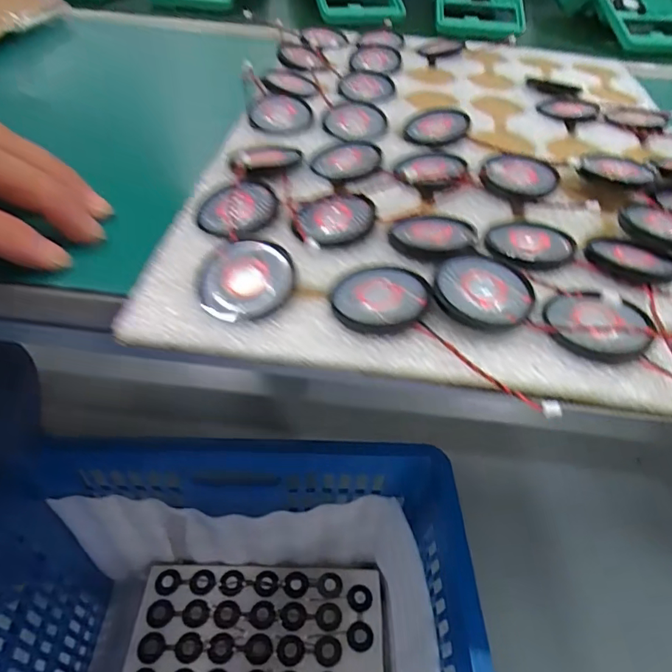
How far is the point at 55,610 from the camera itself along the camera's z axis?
613mm

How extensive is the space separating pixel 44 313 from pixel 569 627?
3.241 feet

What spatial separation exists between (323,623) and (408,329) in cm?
64.8

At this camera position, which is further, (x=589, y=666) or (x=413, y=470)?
(x=589, y=666)

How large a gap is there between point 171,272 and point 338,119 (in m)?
0.138

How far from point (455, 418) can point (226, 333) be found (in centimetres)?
103.3

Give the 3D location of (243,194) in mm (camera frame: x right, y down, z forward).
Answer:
(-38, -58, 198)

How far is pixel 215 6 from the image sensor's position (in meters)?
0.443

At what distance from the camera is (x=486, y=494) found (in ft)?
3.208

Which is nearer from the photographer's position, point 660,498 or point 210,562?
point 210,562

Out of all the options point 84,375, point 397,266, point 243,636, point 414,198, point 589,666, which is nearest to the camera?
point 397,266

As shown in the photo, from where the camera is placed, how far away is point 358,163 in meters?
0.223

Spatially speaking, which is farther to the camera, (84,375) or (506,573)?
(84,375)

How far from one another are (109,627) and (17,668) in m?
0.234

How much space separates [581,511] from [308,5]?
0.947 m

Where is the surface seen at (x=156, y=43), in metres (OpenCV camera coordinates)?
(-0.135, -0.221, 0.367)

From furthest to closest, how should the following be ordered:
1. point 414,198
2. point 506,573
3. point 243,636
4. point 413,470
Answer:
point 506,573, point 243,636, point 413,470, point 414,198

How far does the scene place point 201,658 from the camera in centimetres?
63.3

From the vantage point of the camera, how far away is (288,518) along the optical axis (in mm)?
579

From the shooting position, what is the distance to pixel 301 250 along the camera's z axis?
17.6 centimetres

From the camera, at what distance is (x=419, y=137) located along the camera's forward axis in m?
0.244

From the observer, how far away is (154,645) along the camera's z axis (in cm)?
64.5

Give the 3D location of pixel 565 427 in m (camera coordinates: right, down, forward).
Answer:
(0.515, 0.205, 1.088)
